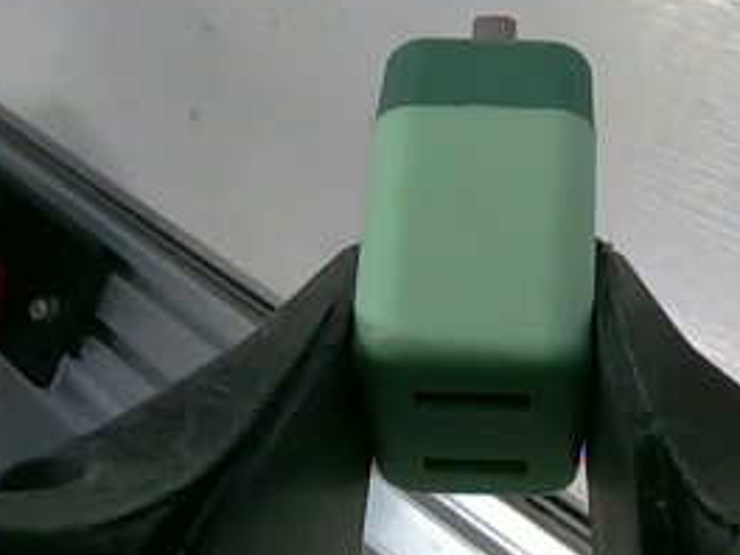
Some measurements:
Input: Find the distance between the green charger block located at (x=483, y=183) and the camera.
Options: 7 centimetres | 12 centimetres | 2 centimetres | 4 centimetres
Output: 12 centimetres
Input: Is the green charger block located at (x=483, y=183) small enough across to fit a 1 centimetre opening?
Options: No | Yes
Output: No
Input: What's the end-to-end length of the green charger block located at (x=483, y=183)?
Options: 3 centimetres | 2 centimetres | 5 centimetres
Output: 5 centimetres
